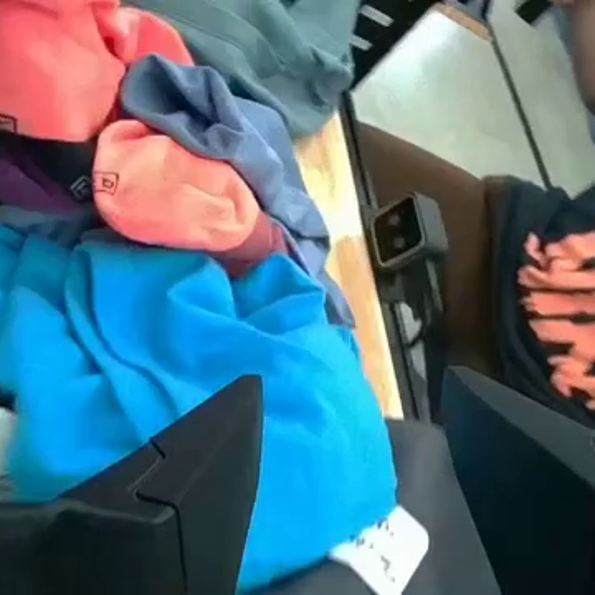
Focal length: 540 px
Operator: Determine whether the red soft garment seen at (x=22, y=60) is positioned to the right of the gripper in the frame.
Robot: no
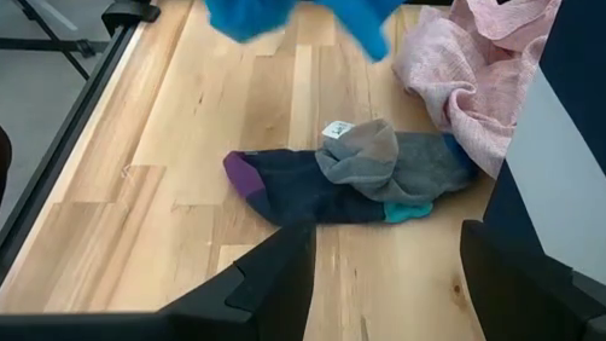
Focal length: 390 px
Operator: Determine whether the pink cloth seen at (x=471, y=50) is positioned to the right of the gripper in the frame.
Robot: yes
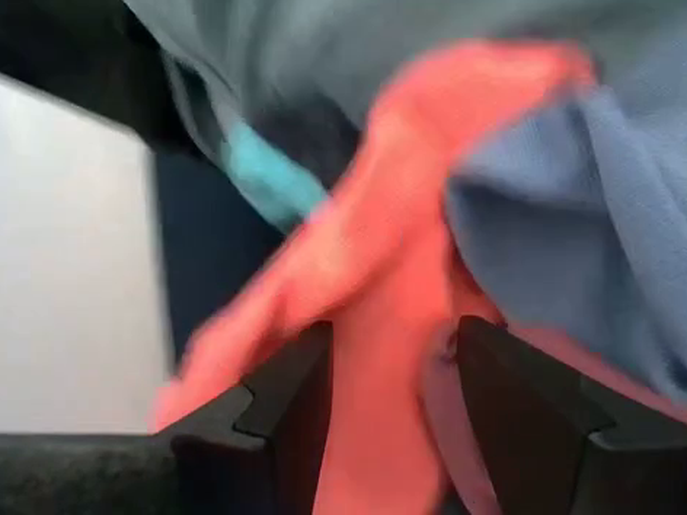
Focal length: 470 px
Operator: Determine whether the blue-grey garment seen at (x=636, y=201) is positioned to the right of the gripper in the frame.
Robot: yes
